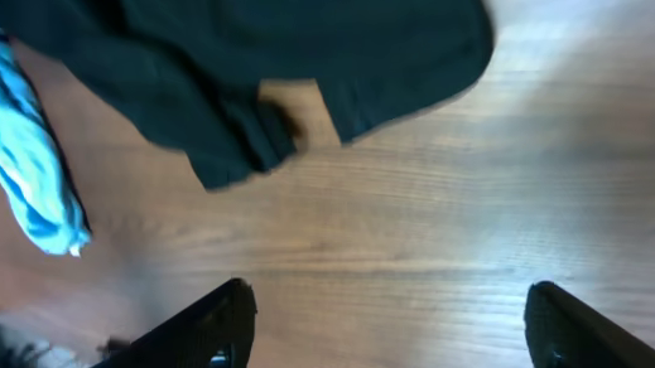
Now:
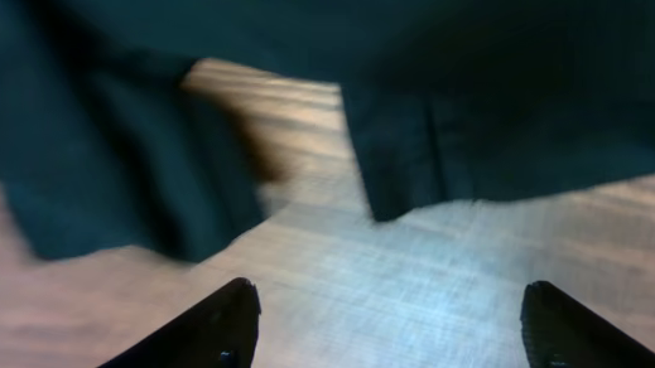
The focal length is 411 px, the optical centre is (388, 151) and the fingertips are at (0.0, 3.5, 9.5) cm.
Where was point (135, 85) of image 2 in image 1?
[236, 102]
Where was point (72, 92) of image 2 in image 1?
[211, 107]
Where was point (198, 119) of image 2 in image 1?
[261, 111]
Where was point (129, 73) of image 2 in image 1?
[233, 98]
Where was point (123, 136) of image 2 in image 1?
[232, 124]
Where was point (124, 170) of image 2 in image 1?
[234, 137]
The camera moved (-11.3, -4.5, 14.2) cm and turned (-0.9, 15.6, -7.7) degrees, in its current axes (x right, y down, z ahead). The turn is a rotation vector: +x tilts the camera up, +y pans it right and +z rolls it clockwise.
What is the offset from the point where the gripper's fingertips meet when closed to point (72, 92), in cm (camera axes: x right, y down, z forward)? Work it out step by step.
Match in image 1: (211, 107)
Lens distortion: small
Without the rotation = (211, 107) rotated by (0.9, -15.6, 7.7) degrees = (66, 56)
Shift in y = 56 - 92 = -36 px
Pixels from centre = 56 - 151 = -95 px
Depth = (focal length * move down - pixels from centre * move ahead) / shift = (411 * (-4.5) - (-95) * 14.2) / (-36) = (-1849.5 - (-1349)) / (-36) = -500.5 / (-36) = 13.9 cm
Right of the camera ≈ -10.9 cm
Down from the camera ≈ -2.0 cm
From the fingertips = (right, down, depth) - fingertips = (-10.9, -2.0, 13.9) - (0.0, 3.5, 9.5) = (-10.9, -5.5, 4.4) cm
Would the fingertips close on that exact spot? no
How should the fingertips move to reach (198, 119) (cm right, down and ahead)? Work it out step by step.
Match in image 1: (261, 111)
Lens distortion: small
Without the rotation = (261, 111) rotated by (0.9, -15.6, 7.7) degrees = (132, 71)
Shift in x = 132 - 198 = -66 px
Pixels from centre = 132 - 388 = -256 px
Depth = (focal length * move right - pixels from centre * move ahead) / shift = (411 * (-11.3) - (-256) * 14.2) / (-66) = (-4644.3 - (-3635.2)) / (-66) = -1009.1 / (-66) = 15.3 cm
Right of the camera = (x - centre x) * depth / focal length = (198 - 388) * 15.3 / 411 = -7.1 cm
Down from the camera = (y - centre y) * depth / focal length = (119 - 151) * 15.3 / 411 = -1.2 cm
From the fingertips = (right, down, depth) - fingertips = (-7.1, -1.2, 15.3) - (0.0, 3.5, 9.5) = (-7.1, -4.7, 5.8) cm
Would the fingertips close on that exact spot? no
